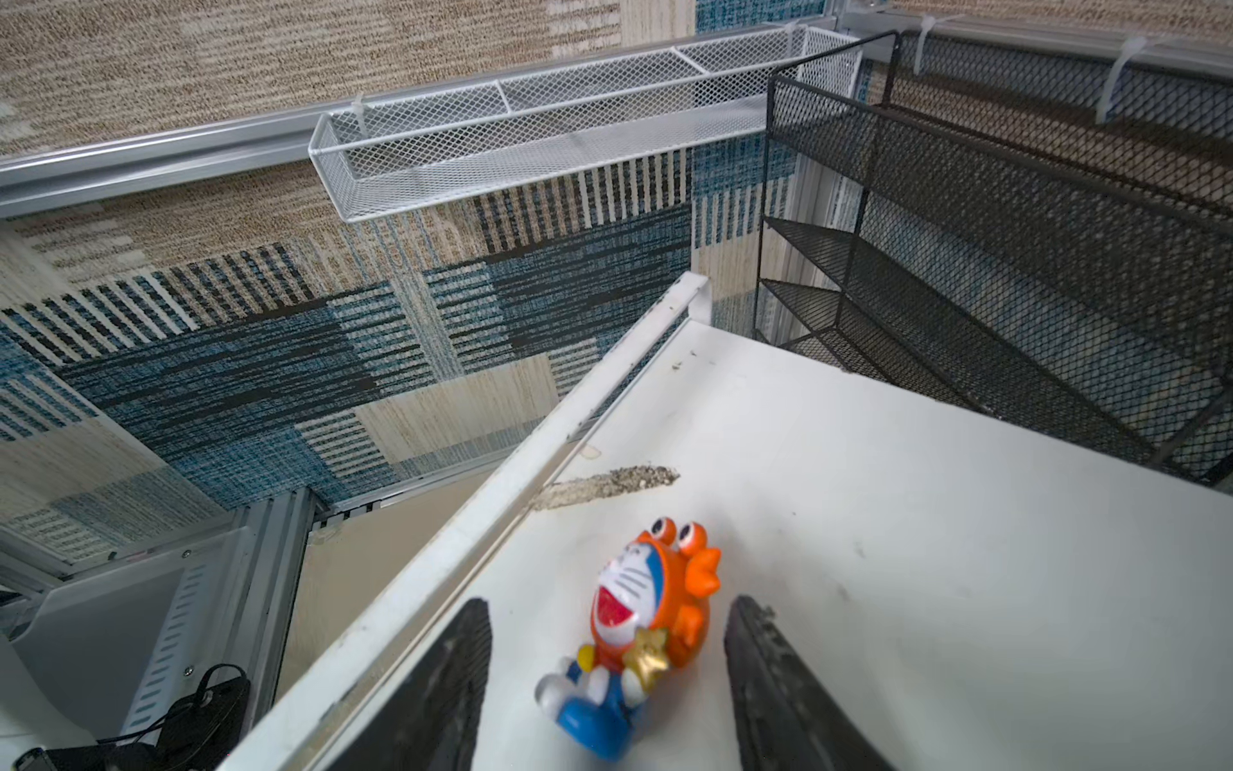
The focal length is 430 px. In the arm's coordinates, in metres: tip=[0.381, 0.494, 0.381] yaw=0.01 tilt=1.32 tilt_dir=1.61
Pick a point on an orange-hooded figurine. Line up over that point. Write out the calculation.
Orange-hooded figurine: at (640, 620)
Going straight down, the gripper lands at: (605, 629)
Gap right in the picture: about 0.007 m
Gap up in the picture: about 0.000 m
Picture right, in the arm's axes = (cos(yaw), sin(yaw)) = (cos(0.01), sin(0.01)) = (1.000, 0.010)
Picture up, in the arm's axes = (-sin(yaw), cos(yaw)) = (-0.010, 1.000)
Move = gap right * picture right + gap up * picture up = 0.007 * (1.000, 0.010) + 0.000 * (-0.010, 1.000) = (0.007, 0.000) m
New position = tip + move = (0.381, 0.494) + (0.007, 0.000) = (0.388, 0.494) m
Length of the move = sqrt(0.007^2 + 0.000^2) = 0.007 m
Lined up to begin with (within 0.02 m)? 0.007 < 0.02, so yes
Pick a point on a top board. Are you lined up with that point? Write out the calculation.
Top board: at (900, 534)
Going straight down, the gripper lands at: (605, 629)
Gap right in the picture: about 0.083 m
Gap up in the picture: about 0.029 m
Picture right, in the arm's axes = (cos(yaw), sin(yaw)) = (cos(0.01), sin(0.01)) = (1.000, 0.010)
Picture up, in the arm's axes = (-sin(yaw), cos(yaw)) = (-0.010, 1.000)
Move = gap right * picture right + gap up * picture up = 0.083 * (1.000, 0.010) + 0.029 * (-0.010, 1.000) = (0.083, 0.030) m
New position = tip + move = (0.381, 0.494) + (0.083, 0.030) = (0.464, 0.524) m
Length of the move = sqrt(0.083^2 + 0.030^2) = 0.088 m
Lined up (within 0.02 m)? 0.088 >= 0.02, so no
